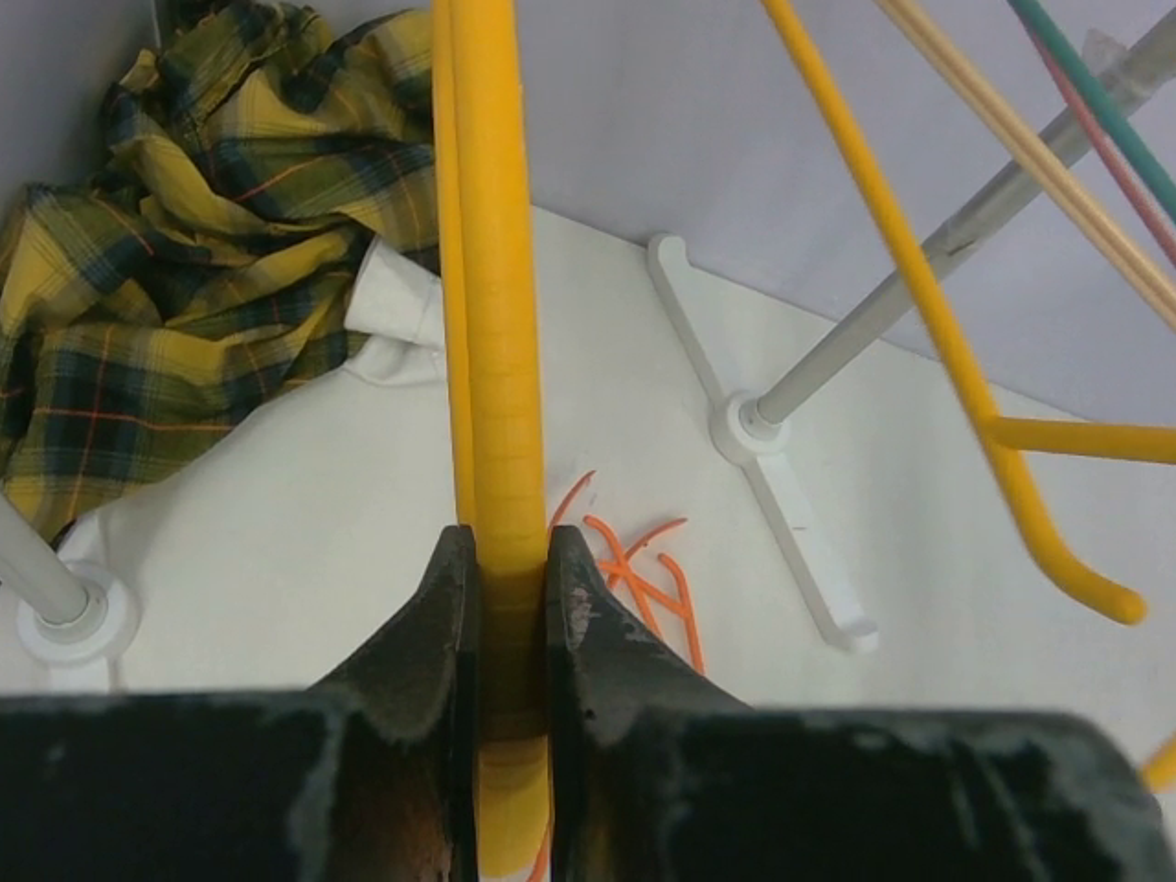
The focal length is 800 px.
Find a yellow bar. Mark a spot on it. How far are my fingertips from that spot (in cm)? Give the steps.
Where the fingertips would meet: at (520, 542), depth: about 14.9 cm
Yellow bar: at (497, 368), depth: about 11.5 cm
Ahead = object depth - fingertip depth = 11.5 - 14.9 = -3.4 cm
Right of the fingertips: about -0.3 cm
Down from the fingertips: about -2.9 cm
Straight-line distance = sqrt(ahead^2 + right^2 + down^2) = sqrt((-3.4)^2 + (-0.3)^2 + (-2.9)^2) = 4.5 cm
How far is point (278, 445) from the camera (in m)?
0.532
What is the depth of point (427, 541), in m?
0.532
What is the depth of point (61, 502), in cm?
44.3
